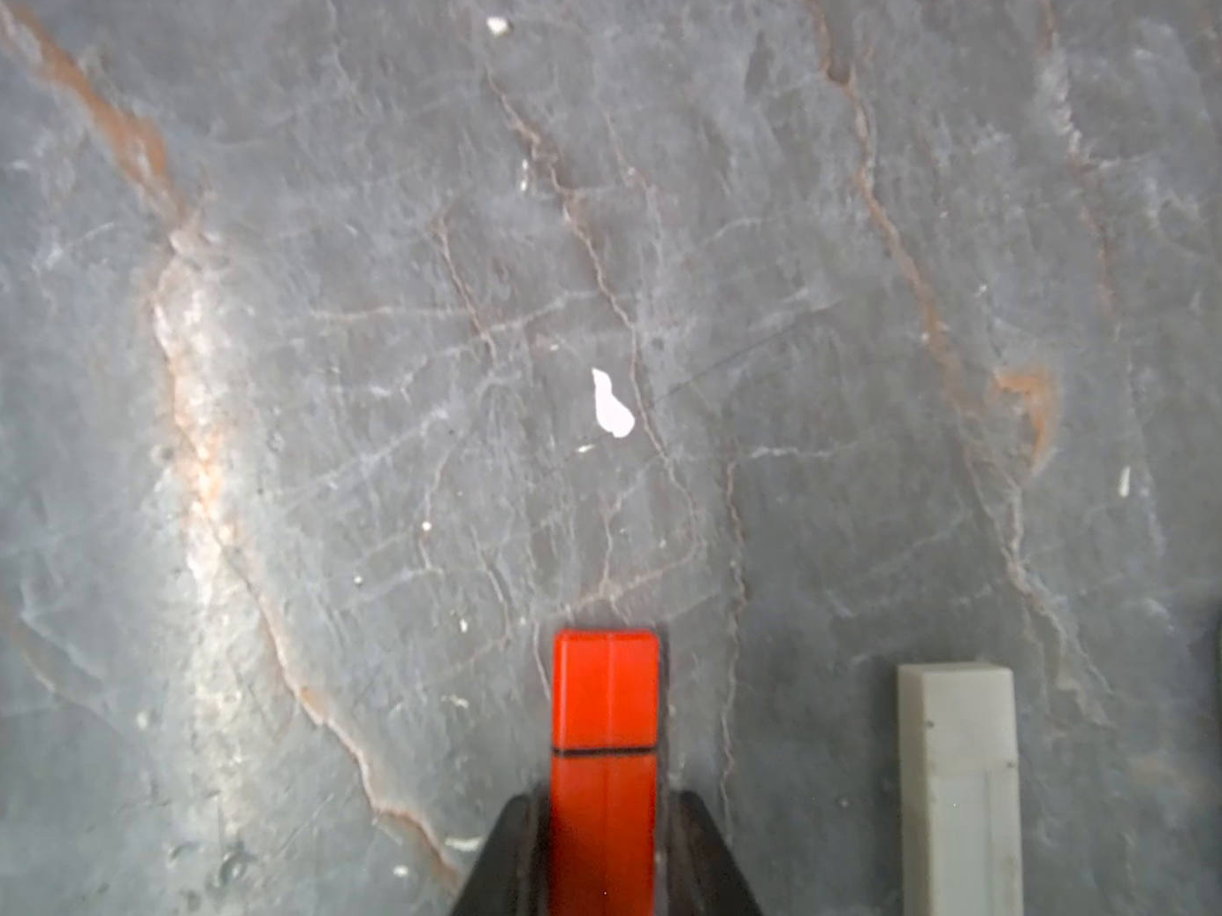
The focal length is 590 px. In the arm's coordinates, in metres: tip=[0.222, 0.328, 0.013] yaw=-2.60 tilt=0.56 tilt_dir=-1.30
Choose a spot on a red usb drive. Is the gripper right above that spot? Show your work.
Red usb drive: pixel (605, 783)
Where the gripper would land: (607, 821)
Gap right in the picture: about -0.001 m
Gap up in the picture: about 0.008 m
Picture right, in the arm's axes = (cos(yaw), sin(yaw)) = (cos(-2.60), sin(-2.60)) = (-0.857, -0.516)
Picture up, in the arm's axes = (-sin(yaw), cos(yaw)) = (0.516, -0.857)
Move = gap right * picture right + gap up * picture up = -0.001 * (-0.857, -0.516) + 0.008 * (0.516, -0.857) = (0.005, -0.006) m
Target = tip + move = (0.222, 0.328) + (0.005, -0.006) = (0.227, 0.322) m
Length of the move = sqrt(0.005^2 + (-0.006)^2) = 0.008 m
Lined up (within 0.02 m)? 0.008 < 0.02, so yes
